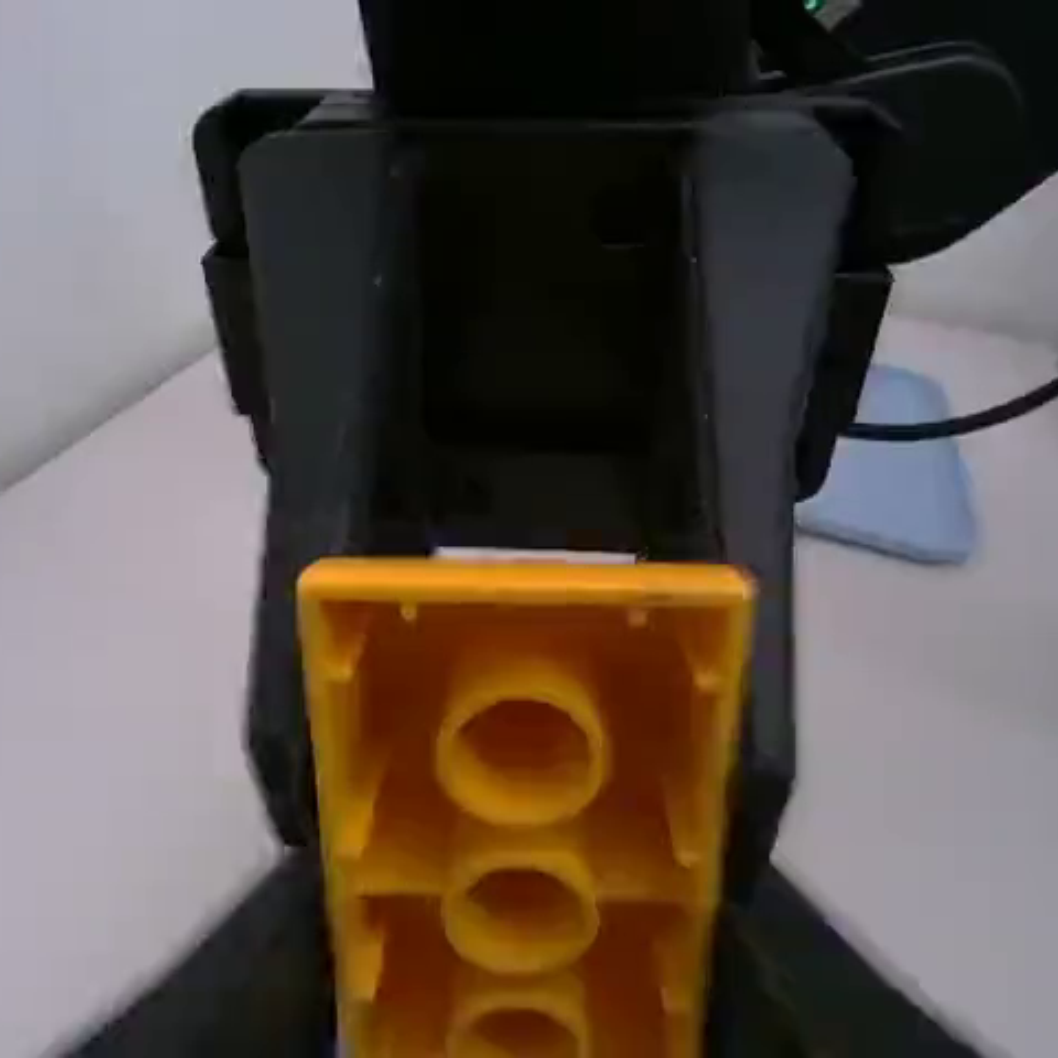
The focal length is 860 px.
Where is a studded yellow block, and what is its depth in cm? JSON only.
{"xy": [527, 721], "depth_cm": 7.2}
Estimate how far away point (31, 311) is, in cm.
49.1
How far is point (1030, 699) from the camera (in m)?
0.427
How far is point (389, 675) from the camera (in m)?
0.068
